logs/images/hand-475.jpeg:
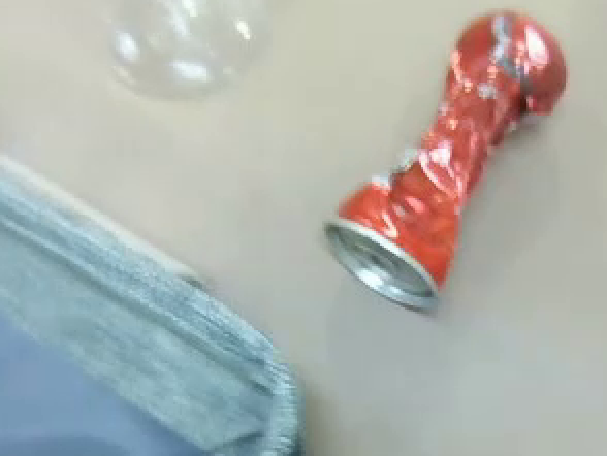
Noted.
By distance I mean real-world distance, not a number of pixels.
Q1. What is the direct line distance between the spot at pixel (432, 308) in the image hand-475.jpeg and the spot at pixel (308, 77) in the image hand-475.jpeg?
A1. 12.2 centimetres

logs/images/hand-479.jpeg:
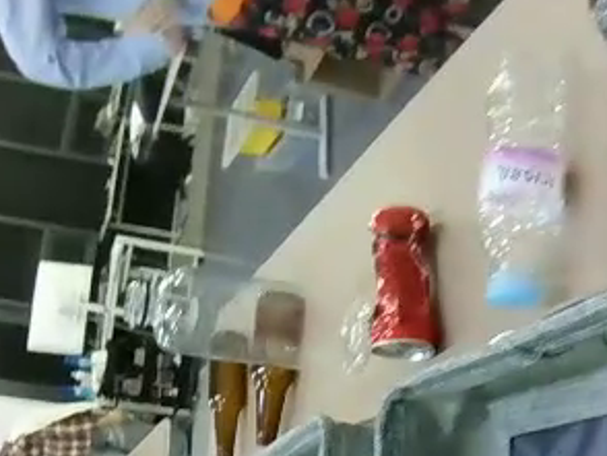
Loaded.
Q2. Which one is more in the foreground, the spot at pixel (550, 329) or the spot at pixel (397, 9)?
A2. the spot at pixel (550, 329)

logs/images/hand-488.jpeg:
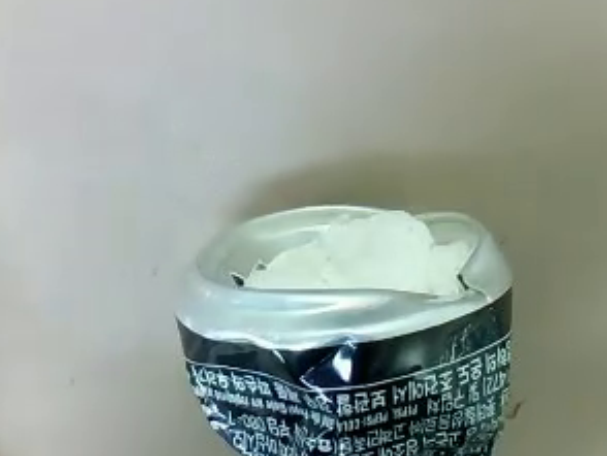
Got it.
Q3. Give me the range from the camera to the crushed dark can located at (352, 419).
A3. 10.5 centimetres

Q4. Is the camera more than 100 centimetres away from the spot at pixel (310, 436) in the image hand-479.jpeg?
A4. no

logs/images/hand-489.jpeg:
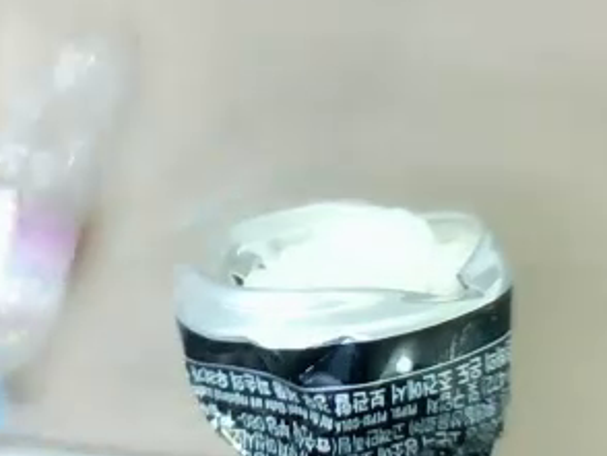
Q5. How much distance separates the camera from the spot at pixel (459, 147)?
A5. 30.2 centimetres

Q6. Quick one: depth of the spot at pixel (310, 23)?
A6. 30.3 centimetres

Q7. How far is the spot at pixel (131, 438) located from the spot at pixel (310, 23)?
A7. 19.3 centimetres

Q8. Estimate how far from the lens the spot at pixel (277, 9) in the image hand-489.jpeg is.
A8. 30.3 centimetres

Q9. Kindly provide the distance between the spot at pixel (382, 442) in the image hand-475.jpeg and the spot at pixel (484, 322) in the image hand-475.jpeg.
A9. 6.7 centimetres

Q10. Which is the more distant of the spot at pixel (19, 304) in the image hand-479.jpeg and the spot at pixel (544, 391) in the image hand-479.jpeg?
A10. the spot at pixel (19, 304) in the image hand-479.jpeg

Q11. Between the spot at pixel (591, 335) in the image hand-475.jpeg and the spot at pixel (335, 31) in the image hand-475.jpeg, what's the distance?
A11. 18.5 centimetres

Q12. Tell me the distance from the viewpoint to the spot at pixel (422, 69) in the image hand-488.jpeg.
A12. 14.0 centimetres

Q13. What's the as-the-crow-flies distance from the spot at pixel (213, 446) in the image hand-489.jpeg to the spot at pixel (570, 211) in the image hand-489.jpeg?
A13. 18.3 centimetres

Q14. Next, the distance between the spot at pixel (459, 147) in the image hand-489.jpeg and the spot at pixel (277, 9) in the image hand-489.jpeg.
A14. 9.4 centimetres

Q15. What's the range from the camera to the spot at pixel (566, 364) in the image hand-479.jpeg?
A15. 38.3 centimetres

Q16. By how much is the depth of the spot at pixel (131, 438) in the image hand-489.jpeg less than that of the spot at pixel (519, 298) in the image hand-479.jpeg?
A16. 11.8 centimetres

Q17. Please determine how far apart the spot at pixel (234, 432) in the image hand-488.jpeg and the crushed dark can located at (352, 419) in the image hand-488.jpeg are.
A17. 1.9 centimetres

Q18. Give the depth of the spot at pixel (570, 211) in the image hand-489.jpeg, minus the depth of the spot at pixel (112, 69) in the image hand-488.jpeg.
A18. 15.6 centimetres

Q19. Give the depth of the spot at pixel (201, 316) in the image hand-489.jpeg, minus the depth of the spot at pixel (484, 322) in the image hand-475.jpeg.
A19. -19.8 centimetres

